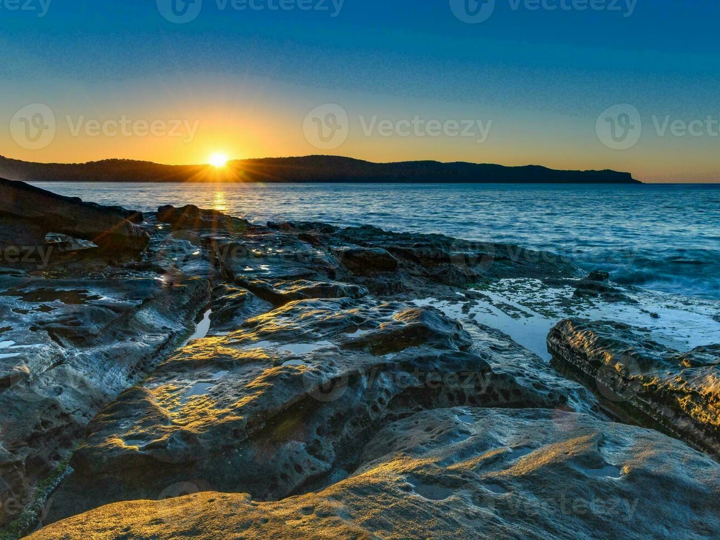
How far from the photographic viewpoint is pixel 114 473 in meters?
2.95

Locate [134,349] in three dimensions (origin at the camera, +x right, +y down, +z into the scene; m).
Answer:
(-2.49, 0.87, 4.84)

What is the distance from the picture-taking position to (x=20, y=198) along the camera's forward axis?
9.47m

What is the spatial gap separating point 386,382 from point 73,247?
9389mm

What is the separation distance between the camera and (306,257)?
1023 cm

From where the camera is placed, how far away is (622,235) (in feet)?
68.6

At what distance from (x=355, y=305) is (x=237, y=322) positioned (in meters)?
1.63

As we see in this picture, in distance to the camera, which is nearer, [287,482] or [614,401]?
[287,482]

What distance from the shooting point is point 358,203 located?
50.5m

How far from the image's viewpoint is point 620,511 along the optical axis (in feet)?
7.54

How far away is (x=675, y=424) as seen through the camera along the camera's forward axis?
14.1 feet

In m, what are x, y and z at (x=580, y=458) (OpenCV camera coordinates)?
(1.40, 1.19, 2.71)

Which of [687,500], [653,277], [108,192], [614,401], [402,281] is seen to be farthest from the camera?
[108,192]

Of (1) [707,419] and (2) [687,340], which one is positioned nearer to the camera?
(1) [707,419]

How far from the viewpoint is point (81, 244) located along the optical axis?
35.1 feet

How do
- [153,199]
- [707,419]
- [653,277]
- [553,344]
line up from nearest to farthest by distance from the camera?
[707,419], [553,344], [653,277], [153,199]

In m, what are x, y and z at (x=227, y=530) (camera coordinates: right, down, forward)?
(-0.60, 1.18, 1.98)

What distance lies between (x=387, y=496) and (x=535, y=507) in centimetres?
79

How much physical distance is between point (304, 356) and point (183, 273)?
5.25m

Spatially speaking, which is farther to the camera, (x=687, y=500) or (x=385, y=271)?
(x=385, y=271)

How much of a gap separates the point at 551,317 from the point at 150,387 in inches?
264

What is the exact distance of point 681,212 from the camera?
36973mm

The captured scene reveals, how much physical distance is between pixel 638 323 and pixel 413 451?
252 inches
